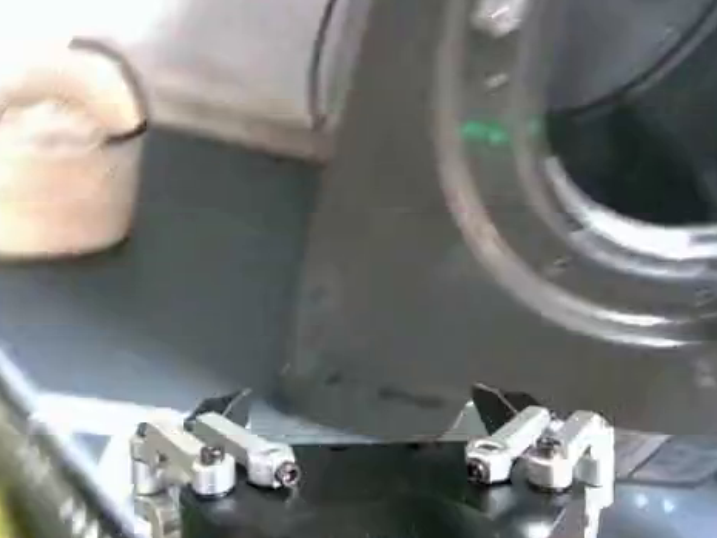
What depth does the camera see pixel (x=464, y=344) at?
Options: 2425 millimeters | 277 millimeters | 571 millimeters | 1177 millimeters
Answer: 571 millimeters
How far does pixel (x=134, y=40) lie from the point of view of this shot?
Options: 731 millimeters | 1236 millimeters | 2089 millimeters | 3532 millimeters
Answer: 1236 millimeters
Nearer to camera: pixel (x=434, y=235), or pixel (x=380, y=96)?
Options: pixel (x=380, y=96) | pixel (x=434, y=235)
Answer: pixel (x=380, y=96)
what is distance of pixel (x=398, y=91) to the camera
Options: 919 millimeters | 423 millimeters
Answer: 423 millimeters
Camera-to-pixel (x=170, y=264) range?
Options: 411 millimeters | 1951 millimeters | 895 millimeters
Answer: 895 millimeters
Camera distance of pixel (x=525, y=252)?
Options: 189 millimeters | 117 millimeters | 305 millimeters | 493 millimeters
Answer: 493 millimeters
